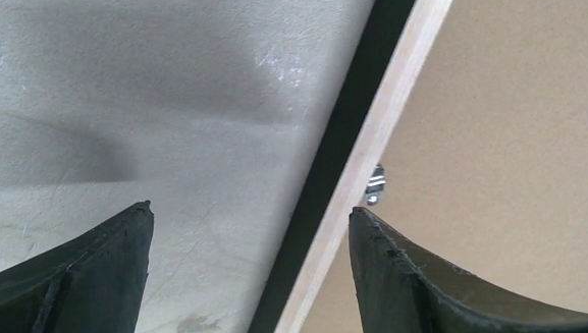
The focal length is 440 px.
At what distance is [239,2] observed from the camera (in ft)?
0.440

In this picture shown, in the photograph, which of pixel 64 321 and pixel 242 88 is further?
pixel 242 88

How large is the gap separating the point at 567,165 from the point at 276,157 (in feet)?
0.563

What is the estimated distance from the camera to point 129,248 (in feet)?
0.392

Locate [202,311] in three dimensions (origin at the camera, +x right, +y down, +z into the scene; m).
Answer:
(-0.046, 0.072, 0.219)

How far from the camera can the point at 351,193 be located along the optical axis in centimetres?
19.0

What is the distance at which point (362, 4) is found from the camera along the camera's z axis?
152mm

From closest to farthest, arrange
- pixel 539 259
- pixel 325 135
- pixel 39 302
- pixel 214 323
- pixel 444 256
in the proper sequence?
pixel 39 302, pixel 325 135, pixel 214 323, pixel 444 256, pixel 539 259

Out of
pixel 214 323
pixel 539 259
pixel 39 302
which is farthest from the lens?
pixel 539 259

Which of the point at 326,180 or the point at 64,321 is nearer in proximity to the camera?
the point at 64,321

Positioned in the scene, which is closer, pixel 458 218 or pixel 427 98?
pixel 427 98

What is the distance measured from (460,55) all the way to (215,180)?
0.109 m

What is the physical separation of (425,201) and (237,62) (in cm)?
12.3

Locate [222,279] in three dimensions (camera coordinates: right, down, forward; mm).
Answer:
(-34, 54, 211)

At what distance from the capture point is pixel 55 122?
134 millimetres

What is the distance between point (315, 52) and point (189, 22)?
0.154ft

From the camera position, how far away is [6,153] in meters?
0.134

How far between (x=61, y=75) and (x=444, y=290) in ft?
0.386

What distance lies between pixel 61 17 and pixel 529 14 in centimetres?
16.9

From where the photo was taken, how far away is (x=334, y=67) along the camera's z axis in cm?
16.3

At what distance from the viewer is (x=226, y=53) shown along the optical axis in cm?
14.3

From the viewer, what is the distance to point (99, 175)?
0.497ft

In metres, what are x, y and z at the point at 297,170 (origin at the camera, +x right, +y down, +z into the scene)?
(0.001, 0.002, 0.187)
